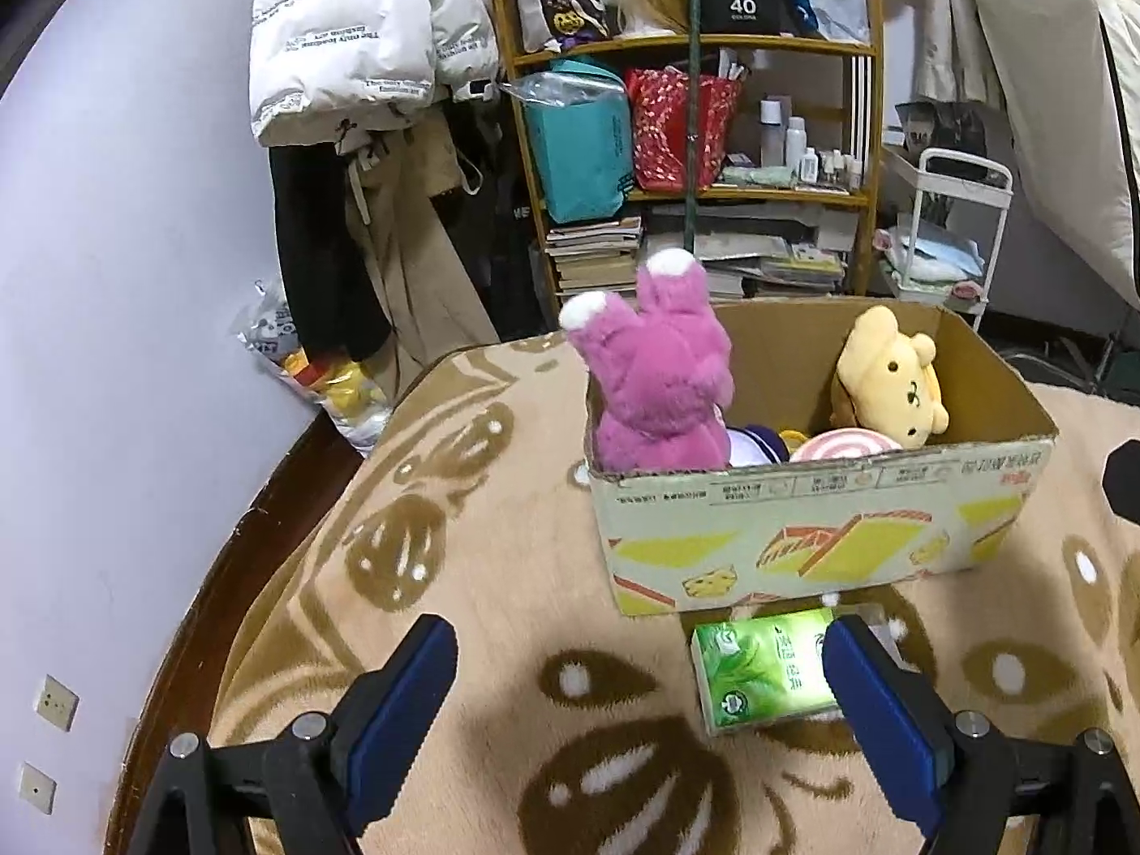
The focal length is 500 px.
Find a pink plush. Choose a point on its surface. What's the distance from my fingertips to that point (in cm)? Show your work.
Where the fingertips would meet: pixel (639, 613), depth ≈ 13.1 cm
Pink plush: pixel (658, 362), depth ≈ 19.1 cm
Forward = object depth - fingertip depth = 19.1 - 13.1 = 6.0 cm
Right of the fingertips ≈ 0.7 cm
Down from the fingertips ≈ -8.2 cm
Distance = √(forward² + right² + down²) = √(6.0² + 0.7² + (-8.2)²) = 10.2 cm
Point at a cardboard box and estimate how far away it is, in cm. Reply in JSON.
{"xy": [789, 530], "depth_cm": 22.3}
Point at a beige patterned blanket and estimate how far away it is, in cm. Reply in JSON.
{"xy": [568, 848], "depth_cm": 19.4}
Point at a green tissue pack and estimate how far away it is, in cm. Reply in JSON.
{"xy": [758, 669], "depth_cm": 22.2}
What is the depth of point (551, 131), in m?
0.727
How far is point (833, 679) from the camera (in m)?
0.103
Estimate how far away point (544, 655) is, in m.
0.265
